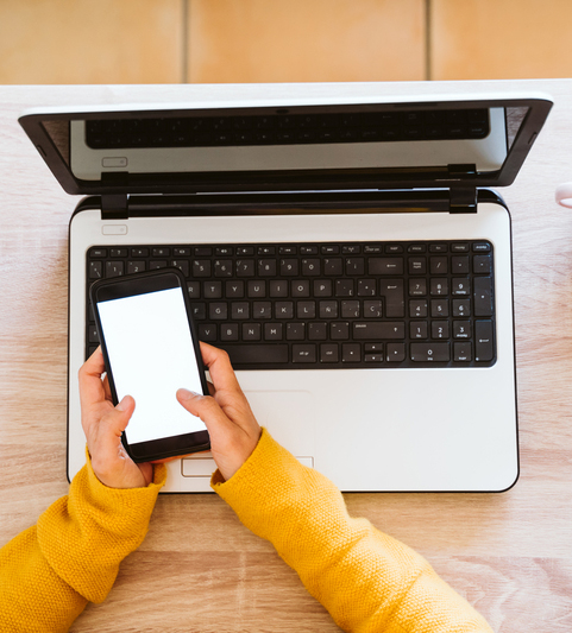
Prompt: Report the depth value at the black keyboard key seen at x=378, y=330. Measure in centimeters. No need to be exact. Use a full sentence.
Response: The black keyboard key seen at x=378, y=330 appears at a camera distance of 60 centimetres.

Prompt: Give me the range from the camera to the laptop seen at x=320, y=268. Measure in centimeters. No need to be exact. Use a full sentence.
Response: The distance between the camera and the laptop seen at x=320, y=268 comes out to 61 centimetres.

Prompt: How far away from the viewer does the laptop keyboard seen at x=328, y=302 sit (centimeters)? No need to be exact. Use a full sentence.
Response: In this image, the depth of the laptop keyboard seen at x=328, y=302 is roughly 60 centimetres.

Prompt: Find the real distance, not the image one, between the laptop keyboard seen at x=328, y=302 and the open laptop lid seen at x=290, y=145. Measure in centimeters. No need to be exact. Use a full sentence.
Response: The estimated distance from the open laptop lid seen at x=290, y=145 to the laptop keyboard seen at x=328, y=302 is 13 centimetres.

